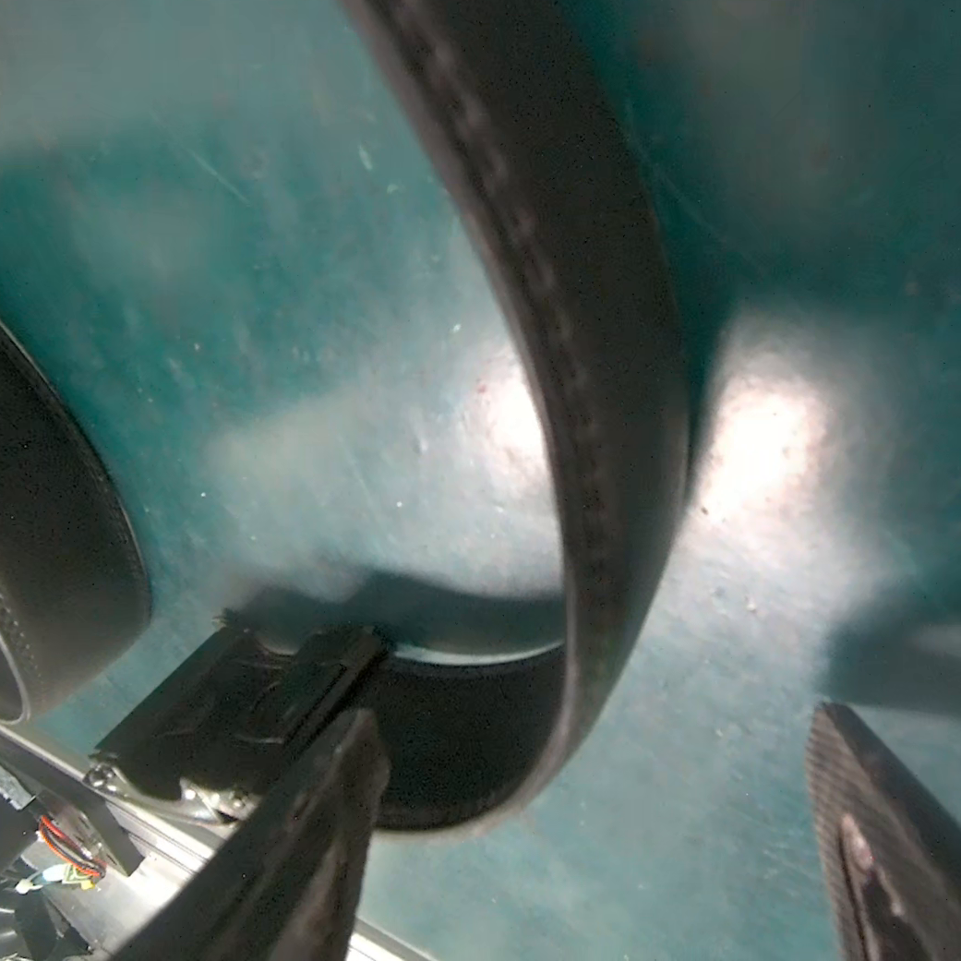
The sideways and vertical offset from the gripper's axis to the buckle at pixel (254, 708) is 8 cm left and 4 cm down.
